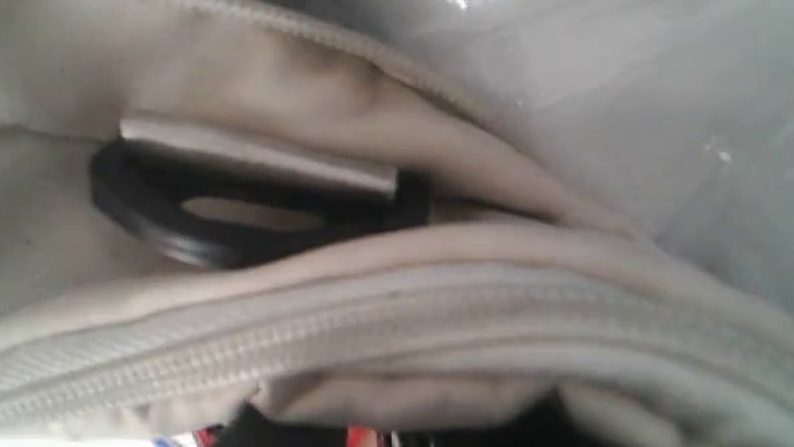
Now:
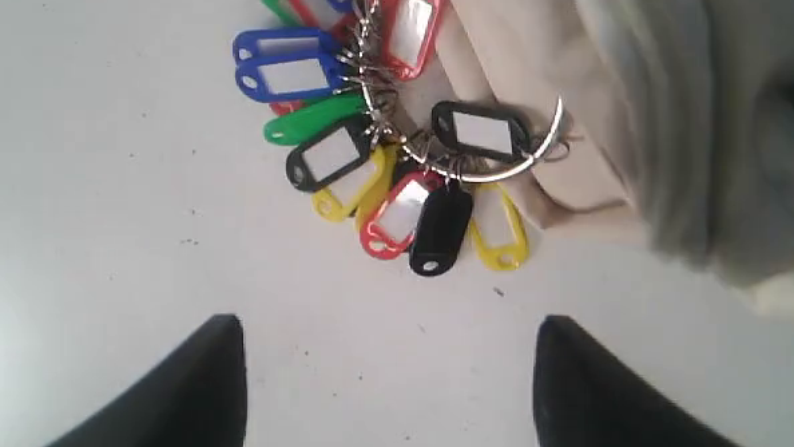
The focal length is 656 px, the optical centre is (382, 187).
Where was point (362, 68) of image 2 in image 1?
out of view
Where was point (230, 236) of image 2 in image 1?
out of view
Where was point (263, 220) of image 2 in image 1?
out of view
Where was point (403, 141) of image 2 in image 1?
out of view
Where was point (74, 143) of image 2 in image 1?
out of view
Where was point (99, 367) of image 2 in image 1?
out of view
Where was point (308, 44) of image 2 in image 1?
out of view
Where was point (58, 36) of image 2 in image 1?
out of view
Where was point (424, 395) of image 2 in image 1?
out of view
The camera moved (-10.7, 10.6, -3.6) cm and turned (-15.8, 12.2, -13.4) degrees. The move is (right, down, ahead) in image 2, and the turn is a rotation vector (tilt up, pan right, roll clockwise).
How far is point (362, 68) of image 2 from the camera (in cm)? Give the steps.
Match in image 1: out of view, so can't triangulate
Estimated depth ≈ 26.2 cm
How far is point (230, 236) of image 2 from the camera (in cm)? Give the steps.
Match in image 1: out of view, so can't triangulate
Estimated depth ≈ 31.4 cm
